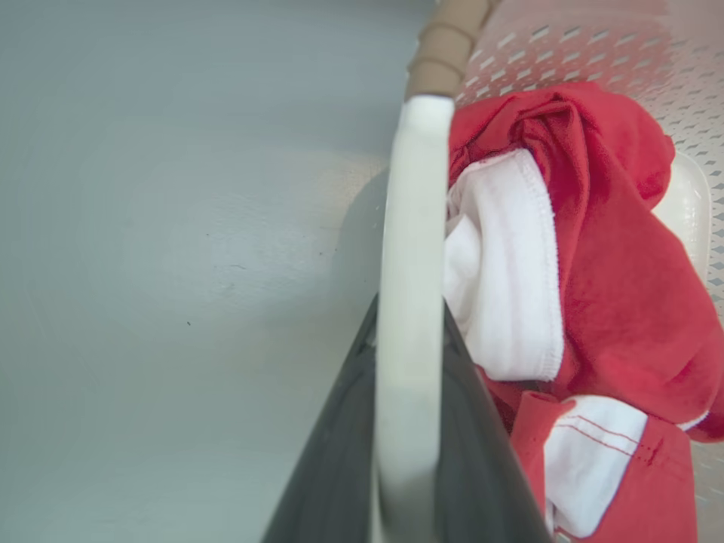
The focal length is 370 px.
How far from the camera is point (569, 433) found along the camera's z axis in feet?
0.426

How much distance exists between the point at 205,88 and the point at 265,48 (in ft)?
0.130

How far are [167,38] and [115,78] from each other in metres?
0.034

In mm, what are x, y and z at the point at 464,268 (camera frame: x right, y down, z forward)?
(40, -1, 138)

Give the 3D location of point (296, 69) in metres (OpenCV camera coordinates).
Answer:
(-0.036, -0.113, 0.212)

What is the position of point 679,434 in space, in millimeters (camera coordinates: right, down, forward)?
(127, 66, 126)

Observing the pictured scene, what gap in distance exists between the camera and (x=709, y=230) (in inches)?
9.40

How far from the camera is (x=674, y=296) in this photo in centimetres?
12.1

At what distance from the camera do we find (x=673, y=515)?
0.118 metres

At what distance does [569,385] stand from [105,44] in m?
0.281

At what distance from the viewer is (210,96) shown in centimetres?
20.9

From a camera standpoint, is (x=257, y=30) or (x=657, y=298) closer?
(x=657, y=298)

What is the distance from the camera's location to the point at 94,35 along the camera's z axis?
0.203 metres

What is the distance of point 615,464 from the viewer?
0.123 meters

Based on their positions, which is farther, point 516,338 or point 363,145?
point 363,145

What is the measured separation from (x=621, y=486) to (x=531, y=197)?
0.115m

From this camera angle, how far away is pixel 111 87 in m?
0.204

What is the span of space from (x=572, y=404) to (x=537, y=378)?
1.6 cm

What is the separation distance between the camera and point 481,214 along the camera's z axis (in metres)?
0.137

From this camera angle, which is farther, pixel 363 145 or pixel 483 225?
pixel 363 145

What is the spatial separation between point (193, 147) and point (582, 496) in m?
0.244
